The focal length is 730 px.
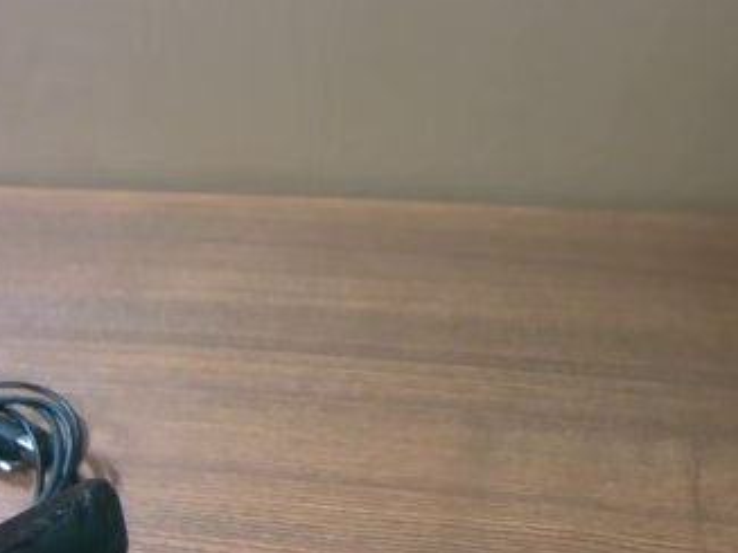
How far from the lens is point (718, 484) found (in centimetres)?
32.7

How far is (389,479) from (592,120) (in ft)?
1.19

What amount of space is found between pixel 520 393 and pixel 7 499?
0.831 ft

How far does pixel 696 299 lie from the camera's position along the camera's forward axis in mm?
466

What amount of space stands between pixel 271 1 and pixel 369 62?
0.293ft

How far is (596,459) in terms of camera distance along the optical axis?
35.1 centimetres

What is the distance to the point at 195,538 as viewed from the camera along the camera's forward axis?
1.108 feet

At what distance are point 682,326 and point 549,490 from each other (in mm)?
169

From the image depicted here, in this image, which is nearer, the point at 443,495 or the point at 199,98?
the point at 443,495

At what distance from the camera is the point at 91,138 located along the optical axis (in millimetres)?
700

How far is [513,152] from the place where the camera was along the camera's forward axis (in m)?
0.61

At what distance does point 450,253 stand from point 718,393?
0.743 ft

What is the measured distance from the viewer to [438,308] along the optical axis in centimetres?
48.5

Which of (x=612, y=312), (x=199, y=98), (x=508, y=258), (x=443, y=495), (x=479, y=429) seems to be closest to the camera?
(x=443, y=495)

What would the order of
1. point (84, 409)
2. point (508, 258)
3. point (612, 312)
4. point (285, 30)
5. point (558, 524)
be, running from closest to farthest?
1. point (558, 524)
2. point (84, 409)
3. point (612, 312)
4. point (508, 258)
5. point (285, 30)

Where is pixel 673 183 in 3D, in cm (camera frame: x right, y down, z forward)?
(25.9, -7.8, 59.0)

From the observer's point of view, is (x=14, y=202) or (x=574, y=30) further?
(x=14, y=202)

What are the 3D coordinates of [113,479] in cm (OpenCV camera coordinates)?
(-11.9, 9.7, 37.5)

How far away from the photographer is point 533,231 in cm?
57.2

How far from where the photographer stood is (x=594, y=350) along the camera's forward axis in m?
0.43

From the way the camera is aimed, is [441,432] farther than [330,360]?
No

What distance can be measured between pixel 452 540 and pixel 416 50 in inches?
15.76

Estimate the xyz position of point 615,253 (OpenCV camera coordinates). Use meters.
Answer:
(0.184, -0.017, 0.528)
